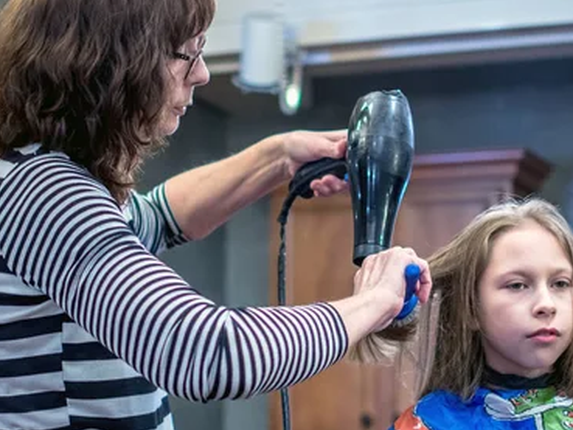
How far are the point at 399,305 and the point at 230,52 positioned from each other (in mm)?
3551

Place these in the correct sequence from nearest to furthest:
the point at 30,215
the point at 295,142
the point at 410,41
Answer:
the point at 30,215, the point at 295,142, the point at 410,41

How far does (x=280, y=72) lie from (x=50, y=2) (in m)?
3.24

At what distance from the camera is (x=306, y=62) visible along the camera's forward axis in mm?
4642

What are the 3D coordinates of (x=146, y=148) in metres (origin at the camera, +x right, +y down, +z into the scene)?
(-0.15, -0.07, 1.28)

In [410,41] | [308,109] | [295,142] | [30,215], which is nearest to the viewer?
[30,215]

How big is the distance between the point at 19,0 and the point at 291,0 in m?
3.41

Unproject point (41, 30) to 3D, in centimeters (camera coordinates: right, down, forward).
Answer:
(-24, -18, 121)

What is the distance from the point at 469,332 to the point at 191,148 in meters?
3.56

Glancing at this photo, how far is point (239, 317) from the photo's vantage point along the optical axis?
105 centimetres

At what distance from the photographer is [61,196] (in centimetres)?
111

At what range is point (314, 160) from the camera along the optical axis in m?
1.62

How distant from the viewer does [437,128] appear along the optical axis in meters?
5.36

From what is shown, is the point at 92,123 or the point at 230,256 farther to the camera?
the point at 230,256

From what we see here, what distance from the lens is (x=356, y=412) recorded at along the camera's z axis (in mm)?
4817

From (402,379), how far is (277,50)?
2.53 meters

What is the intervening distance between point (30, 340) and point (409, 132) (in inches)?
20.9

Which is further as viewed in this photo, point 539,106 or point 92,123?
point 539,106

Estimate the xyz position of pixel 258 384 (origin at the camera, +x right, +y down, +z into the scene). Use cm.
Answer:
(-2, 14, 103)

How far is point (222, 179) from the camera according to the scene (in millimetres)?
1710

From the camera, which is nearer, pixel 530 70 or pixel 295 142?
pixel 295 142

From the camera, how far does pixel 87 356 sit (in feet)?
3.84

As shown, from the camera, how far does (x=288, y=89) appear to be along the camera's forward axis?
4.49 meters
